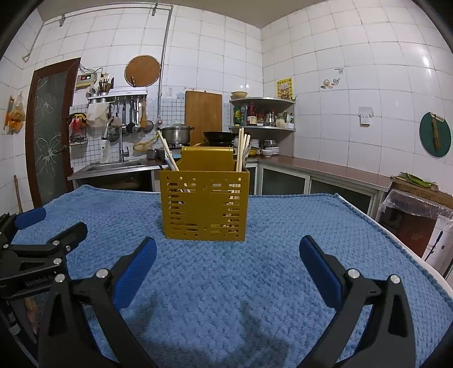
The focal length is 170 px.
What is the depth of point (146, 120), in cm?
141.9
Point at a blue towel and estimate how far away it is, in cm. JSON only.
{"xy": [217, 304], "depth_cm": 17.4}
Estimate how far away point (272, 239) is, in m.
0.32
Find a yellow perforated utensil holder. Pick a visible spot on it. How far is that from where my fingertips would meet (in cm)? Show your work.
Where the fingertips would meet: pixel (228, 233), depth ≈ 12.9 cm
Yellow perforated utensil holder: pixel (205, 197), depth ≈ 29.1 cm
Forward = object depth − fingertip depth = 29.1 − 12.9 = 16.2 cm
Right of the fingertips ≈ -3.7 cm
Down from the fingertips ≈ -1.7 cm
Distance = √(forward² + right² + down²) = √(16.2² + (-3.7)² + (-1.7)²) = 16.7 cm
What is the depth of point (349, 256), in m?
0.24
